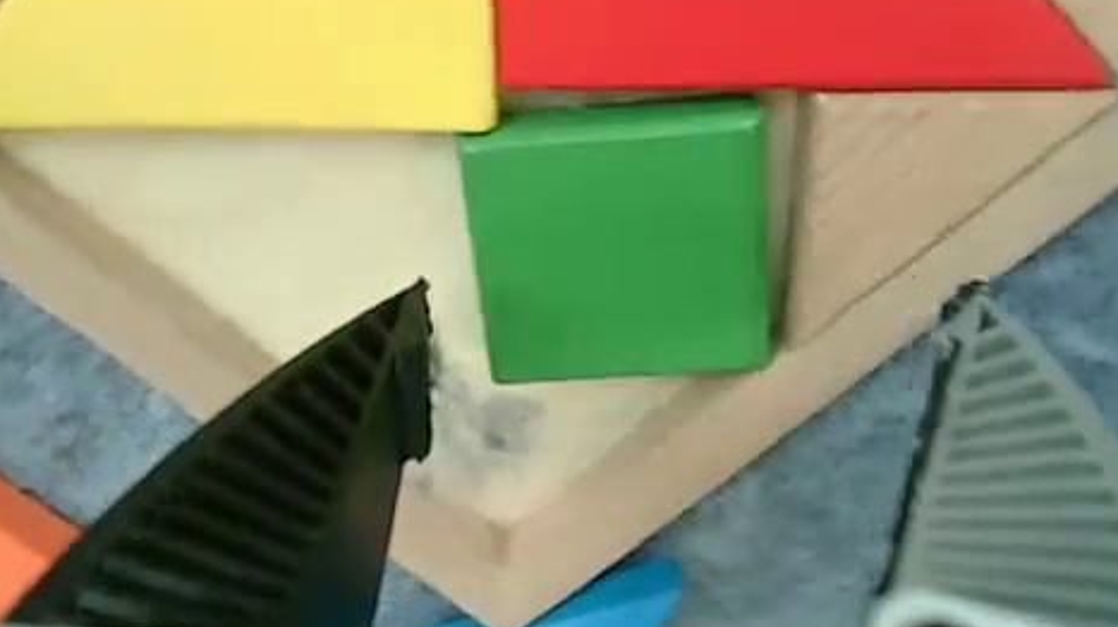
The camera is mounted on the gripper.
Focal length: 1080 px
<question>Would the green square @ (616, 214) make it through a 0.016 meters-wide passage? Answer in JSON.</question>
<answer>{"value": false}</answer>
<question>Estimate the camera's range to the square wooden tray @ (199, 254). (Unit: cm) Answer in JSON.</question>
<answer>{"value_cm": 13.6}</answer>
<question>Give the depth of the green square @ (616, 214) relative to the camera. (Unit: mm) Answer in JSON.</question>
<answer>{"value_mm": 124}</answer>
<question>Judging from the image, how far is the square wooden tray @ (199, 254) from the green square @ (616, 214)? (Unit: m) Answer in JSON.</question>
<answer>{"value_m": 0.053}</answer>
